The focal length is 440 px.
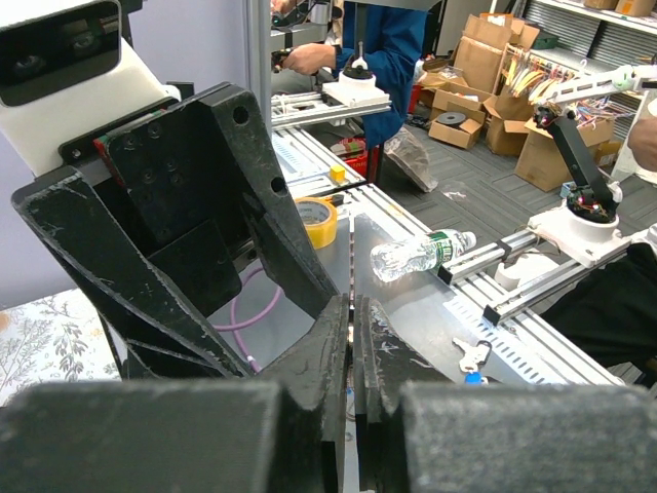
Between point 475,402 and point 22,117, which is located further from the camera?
point 22,117

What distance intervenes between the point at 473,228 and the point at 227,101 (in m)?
2.28

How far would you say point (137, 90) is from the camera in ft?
0.59

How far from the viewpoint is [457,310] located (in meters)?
0.72

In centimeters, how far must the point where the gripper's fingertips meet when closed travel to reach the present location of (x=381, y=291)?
60.2

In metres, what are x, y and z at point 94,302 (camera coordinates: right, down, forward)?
(-0.085, 0.021, 0.167)

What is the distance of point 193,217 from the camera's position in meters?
0.20

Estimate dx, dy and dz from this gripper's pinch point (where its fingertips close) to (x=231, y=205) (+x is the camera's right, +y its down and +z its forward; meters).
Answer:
(-0.055, -0.039, 0.062)

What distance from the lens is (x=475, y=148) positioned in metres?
3.12

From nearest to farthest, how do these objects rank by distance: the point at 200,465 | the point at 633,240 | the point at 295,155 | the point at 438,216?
the point at 200,465 → the point at 633,240 → the point at 295,155 → the point at 438,216

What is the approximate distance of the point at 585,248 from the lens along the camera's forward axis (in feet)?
2.63

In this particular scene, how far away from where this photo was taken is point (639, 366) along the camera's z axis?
86.2 cm

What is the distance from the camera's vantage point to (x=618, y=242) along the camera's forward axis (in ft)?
2.73

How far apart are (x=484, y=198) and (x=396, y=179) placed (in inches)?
20.96

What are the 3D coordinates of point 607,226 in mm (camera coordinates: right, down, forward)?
(528, -38, 792)

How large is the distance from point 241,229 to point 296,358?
138 millimetres

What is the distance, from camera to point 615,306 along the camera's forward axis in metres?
0.84

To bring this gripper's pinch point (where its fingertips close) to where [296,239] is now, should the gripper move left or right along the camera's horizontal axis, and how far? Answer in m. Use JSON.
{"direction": "left", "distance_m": 0.023}

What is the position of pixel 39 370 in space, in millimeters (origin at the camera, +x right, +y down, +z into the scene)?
(-372, 160, 594)

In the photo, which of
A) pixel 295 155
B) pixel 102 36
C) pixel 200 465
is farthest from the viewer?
pixel 295 155

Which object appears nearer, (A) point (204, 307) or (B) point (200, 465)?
(B) point (200, 465)

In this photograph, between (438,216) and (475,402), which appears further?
(438,216)

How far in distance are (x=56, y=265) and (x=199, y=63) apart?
1.225 feet

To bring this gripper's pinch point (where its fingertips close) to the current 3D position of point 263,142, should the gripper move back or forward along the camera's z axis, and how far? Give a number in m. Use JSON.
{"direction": "forward", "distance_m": 0.041}

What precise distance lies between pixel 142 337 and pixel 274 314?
510 mm

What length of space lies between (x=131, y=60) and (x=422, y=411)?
186mm

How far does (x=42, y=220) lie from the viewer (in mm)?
148
